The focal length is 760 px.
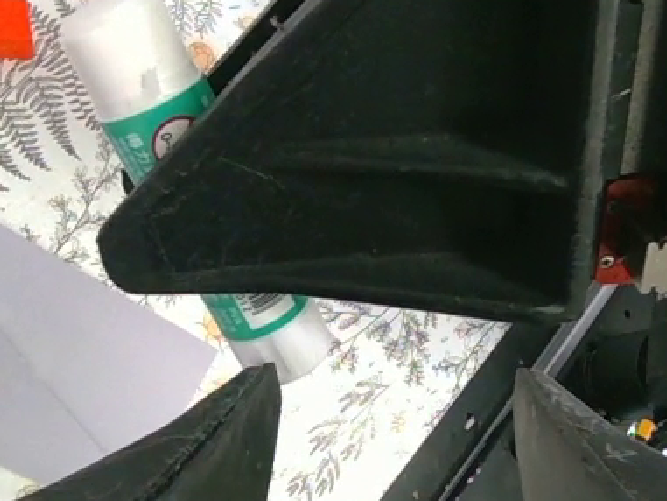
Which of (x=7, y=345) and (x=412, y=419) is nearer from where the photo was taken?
(x=7, y=345)

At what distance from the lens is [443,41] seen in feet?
0.359

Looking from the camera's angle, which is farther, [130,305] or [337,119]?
[130,305]

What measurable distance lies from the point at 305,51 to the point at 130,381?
36.1cm

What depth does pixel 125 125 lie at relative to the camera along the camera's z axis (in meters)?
0.124

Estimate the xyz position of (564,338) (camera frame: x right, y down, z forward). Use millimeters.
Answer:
(173, 66, 547)

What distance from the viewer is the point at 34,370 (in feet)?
1.379

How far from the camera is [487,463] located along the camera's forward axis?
1.652ft

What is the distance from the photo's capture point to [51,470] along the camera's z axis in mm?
411

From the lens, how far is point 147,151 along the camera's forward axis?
12.6 centimetres

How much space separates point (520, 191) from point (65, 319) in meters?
0.365

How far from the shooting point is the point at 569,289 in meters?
0.113

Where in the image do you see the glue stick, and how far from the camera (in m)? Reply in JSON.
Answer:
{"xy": [156, 90], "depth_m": 0.122}

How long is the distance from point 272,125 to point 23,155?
0.373 metres

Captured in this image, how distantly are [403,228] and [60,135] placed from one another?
379mm

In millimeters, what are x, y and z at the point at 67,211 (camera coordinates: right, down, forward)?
(-151, -22, 450)

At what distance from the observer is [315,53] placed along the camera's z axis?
0.359 ft

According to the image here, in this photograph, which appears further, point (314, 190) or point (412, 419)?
point (412, 419)
